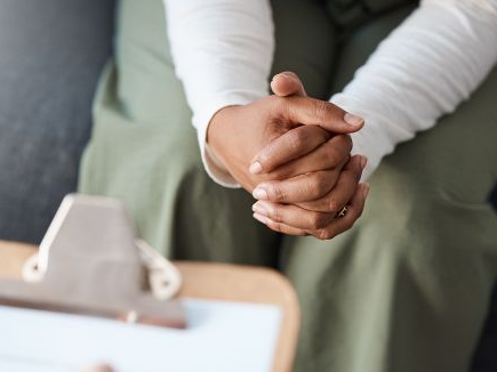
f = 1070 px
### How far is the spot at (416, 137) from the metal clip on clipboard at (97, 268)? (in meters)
Around 0.25 m

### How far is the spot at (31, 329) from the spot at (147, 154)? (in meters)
Around 0.19 m

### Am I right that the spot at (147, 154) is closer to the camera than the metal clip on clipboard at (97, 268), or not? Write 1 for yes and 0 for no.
0

